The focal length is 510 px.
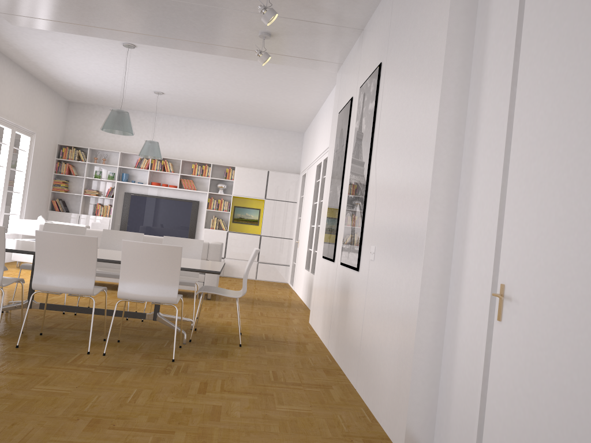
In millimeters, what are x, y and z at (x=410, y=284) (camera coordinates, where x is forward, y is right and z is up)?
(2972, 665, -429)

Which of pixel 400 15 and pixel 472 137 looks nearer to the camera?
pixel 472 137

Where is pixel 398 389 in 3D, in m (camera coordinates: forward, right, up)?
(2.95, 0.59, -1.03)

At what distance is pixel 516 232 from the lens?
7.07ft

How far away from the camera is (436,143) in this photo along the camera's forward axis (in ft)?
9.31

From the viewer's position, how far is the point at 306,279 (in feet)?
28.5

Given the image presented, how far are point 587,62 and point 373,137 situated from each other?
2524mm

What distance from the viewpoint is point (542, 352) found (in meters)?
1.87

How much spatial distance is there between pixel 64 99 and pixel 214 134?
3.33m

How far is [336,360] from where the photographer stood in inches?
186

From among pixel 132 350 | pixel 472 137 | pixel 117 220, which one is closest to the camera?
pixel 472 137

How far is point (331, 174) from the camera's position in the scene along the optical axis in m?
6.19

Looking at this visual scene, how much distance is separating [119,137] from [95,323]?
730cm

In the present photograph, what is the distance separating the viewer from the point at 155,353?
4290 mm

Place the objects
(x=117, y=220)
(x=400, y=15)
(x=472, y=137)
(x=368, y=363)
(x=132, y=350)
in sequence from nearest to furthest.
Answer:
(x=472, y=137) → (x=368, y=363) → (x=400, y=15) → (x=132, y=350) → (x=117, y=220)

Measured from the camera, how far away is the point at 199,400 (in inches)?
129

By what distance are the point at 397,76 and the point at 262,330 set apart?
10.8 ft

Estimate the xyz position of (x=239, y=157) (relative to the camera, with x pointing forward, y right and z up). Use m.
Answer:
(11.87, -1.31, 1.23)

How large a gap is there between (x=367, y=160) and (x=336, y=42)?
2.05 metres

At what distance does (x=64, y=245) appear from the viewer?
3.99 m

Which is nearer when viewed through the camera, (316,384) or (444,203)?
(444,203)

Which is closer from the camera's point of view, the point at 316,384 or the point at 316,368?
the point at 316,384

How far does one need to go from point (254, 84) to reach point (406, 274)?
239 inches
